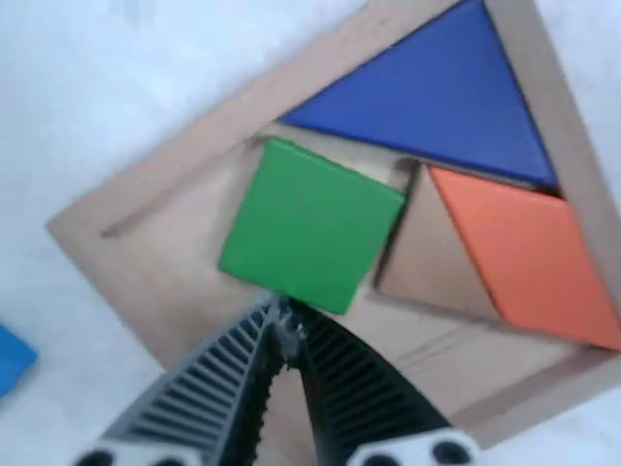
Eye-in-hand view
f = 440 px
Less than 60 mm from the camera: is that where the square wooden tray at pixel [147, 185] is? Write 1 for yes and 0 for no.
0
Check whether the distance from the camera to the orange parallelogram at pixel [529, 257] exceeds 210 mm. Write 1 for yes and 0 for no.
0
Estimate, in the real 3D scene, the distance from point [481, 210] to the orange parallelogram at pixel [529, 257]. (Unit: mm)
18 mm
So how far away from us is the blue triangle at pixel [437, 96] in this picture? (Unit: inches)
3.9 in
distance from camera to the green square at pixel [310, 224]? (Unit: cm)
10.8 cm
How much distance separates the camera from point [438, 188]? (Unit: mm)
105 mm
